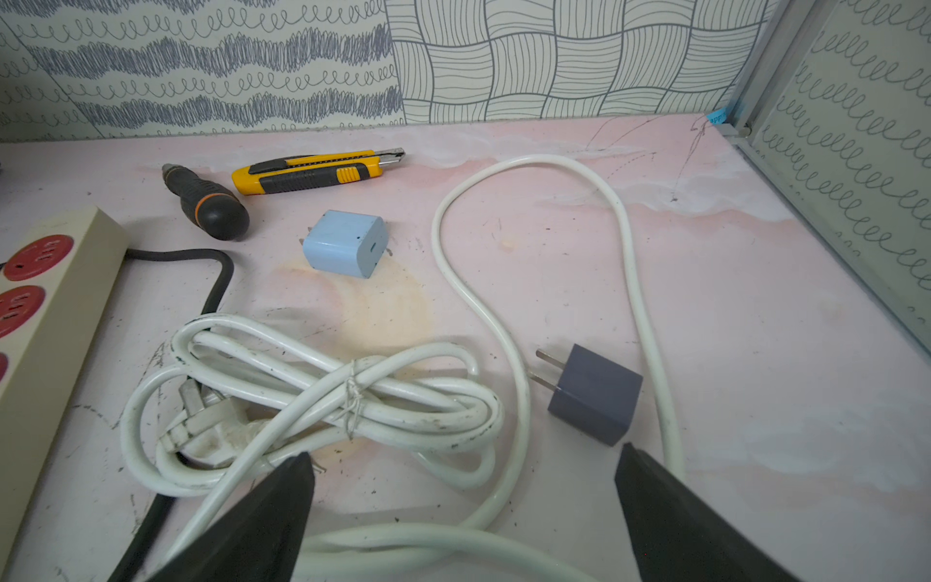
<question>The light blue adapter seen at x=345, y=243 width? Answer in mm. Just the number.</question>
<answer>54</answer>
<question>which one closer to camera, the grey adapter seen at x=594, y=401 or the light blue adapter seen at x=345, y=243?</question>
<answer>grey adapter</answer>
